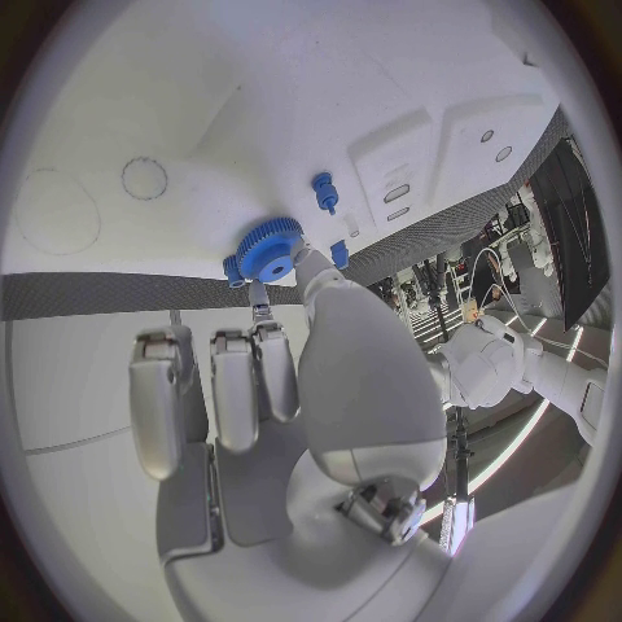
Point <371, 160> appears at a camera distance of 9 cm.
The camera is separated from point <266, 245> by 13 cm.
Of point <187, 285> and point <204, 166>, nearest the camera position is point <204, 166>.
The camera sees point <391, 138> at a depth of 8 cm.
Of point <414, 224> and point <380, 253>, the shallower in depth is point <414, 224>.
